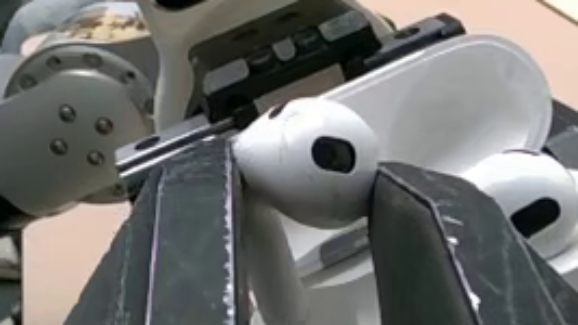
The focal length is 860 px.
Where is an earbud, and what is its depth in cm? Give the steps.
Position in the image: (535, 189)
Edges: (500, 155), (577, 239)
Span in pixels = sqrt((577 - 500)^2 + (239 - 155)^2) = 114 px
Actual span: about 1.4 cm
Depth = focal length * actual span / span in pixels = 860 * 1.4 / 114 = 10.6 cm
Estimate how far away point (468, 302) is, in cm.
6.7
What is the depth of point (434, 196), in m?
0.08
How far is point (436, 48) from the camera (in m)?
0.12
